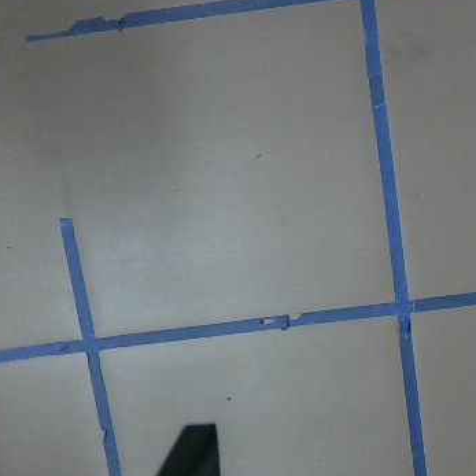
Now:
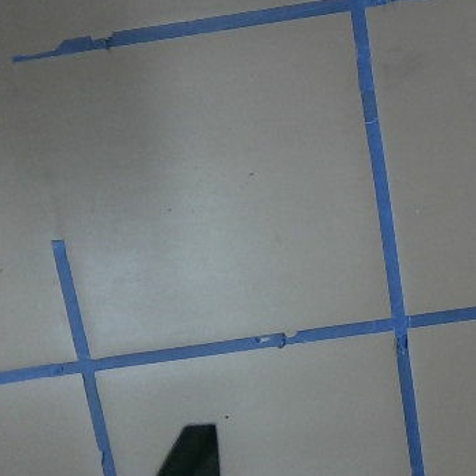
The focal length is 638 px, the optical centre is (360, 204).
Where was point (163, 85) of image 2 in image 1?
[174, 66]
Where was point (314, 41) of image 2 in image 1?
[323, 25]
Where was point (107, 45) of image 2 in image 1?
[119, 26]
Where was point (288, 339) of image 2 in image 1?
[292, 321]
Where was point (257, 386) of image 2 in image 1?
[260, 368]
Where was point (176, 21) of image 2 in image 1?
[188, 3]
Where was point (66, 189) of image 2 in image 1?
[75, 168]
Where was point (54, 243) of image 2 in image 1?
[62, 221]
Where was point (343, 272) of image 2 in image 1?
[348, 255]
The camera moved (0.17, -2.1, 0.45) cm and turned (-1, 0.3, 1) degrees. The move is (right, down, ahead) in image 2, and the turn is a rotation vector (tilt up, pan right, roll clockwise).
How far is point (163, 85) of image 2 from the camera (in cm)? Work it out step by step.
Same point in image 1: (174, 66)
Lens distortion: small
Without the rotation = (174, 66) rotated by (1, -0.3, -1) degrees = (167, 57)
Shift in y = 57 - 85 = -28 px
Pixels from centre = 57 - 204 = -147 px
Depth = (focal length × move down - pixels from centre × move ahead) / shift = (638 × (-2.1) - (-147) × 0.45) / (-28) = (-1339.8 - (-66.15)) / (-28) = -1273.65 / (-28) = 45.5 cm
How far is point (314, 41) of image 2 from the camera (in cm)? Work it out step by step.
Same point in image 1: (323, 25)
Lens distortion: small
Without the rotation = (323, 25) rotated by (1, -0.3, -1) degrees = (316, 14)
Shift in y = 14 - 41 = -27 px
Pixels from centre = 14 - 204 = -190 px
Depth = (focal length × move down - pixels from centre × move ahead) / shift = (638 × (-2.1) - (-190) × 0.45) / (-27) = (-1339.8 - (-85.5)) / (-27) = -1254.3 / (-27) = 46.5 cm
